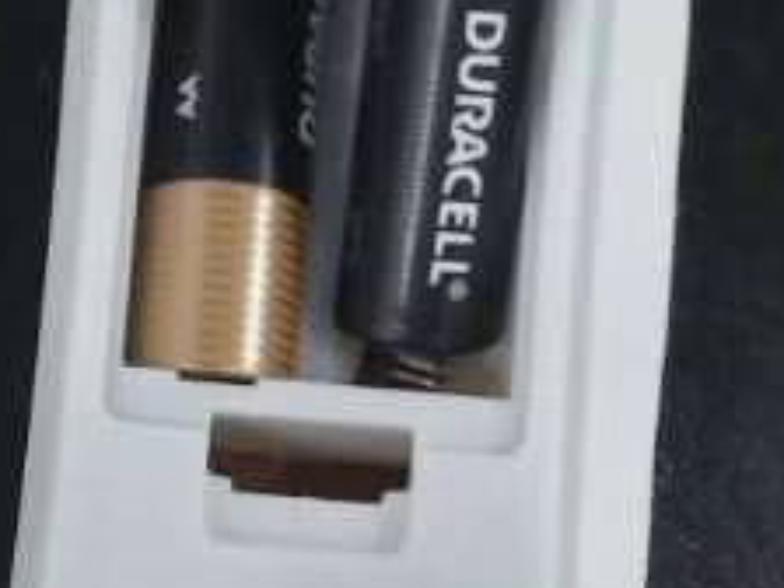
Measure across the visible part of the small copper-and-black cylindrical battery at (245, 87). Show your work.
Real size ≈ 1.2 cm
Endpoints: (151, 82), (305, 91)
Apparent size = sqrt((305 - 151)^2 + (91 - 82)^2) = 154 px
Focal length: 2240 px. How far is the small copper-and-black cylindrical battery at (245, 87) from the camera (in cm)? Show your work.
Distance from the camera = focal length * real size / apparent size = 2240 * 1.2 / 154 = 17.5 cm
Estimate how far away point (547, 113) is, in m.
0.18
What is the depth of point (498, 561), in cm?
16.6
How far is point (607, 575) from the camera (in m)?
0.19
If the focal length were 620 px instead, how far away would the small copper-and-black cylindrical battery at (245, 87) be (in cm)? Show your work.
Distance from the camera = focal length * real size / apparent size = 620 * 1.2 / 154 = 4.8 cm
